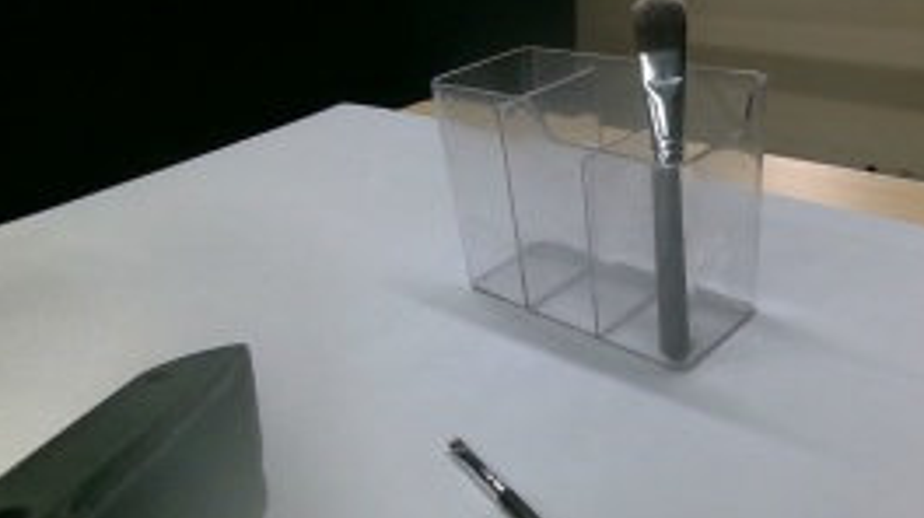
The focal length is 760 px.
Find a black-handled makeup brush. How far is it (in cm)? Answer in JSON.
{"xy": [656, 8], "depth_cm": 29.1}
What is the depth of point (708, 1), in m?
1.516
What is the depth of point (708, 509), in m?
0.234
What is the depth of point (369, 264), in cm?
40.1
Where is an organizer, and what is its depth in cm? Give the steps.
Location: (554, 271)
Edge pixels: (458, 200), (759, 213)
Size in pixels = sqrt((759 - 458)^2 + (213 - 200)^2) = 301 px
Physical size: about 12.9 cm
Distance = focal length * physical size / size in pixels = 760 * 12.9 / 301 = 32.6 cm
